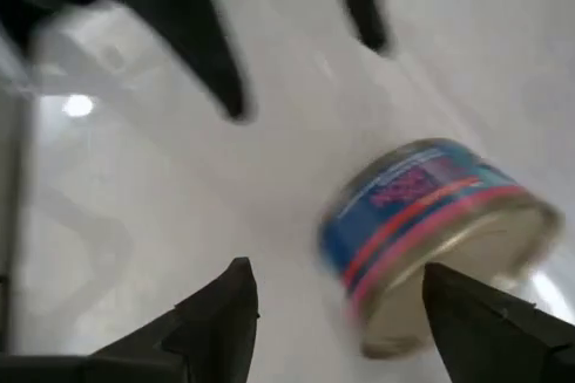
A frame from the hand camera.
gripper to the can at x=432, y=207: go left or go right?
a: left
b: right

b

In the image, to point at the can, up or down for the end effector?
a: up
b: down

a

